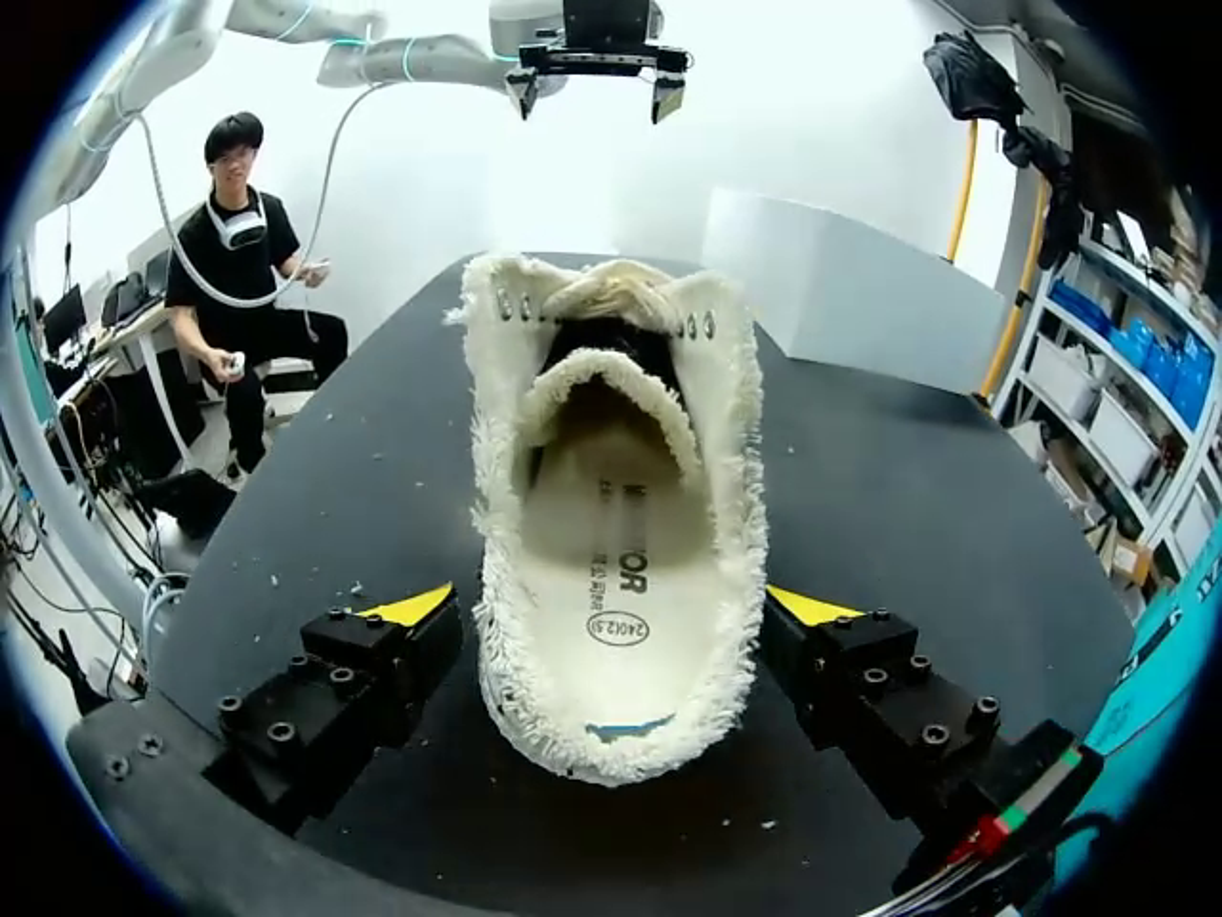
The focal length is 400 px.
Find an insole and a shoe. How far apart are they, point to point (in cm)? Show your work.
Insole: at (621, 568), depth ≈ 11.3 cm
Shoe: at (617, 377), depth ≈ 11.7 cm
Difference in the image plane ≈ 5.5 cm
Depth difference = 11.7 - 11.3 = 0.4 cm
Total distance = sqrt(difference in the image plane^2 + depth difference^2) = sqrt(5.5^2 + 0.4^2) = 5.5 cm
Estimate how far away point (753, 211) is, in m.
0.395
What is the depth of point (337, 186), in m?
1.073
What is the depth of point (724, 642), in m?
0.082
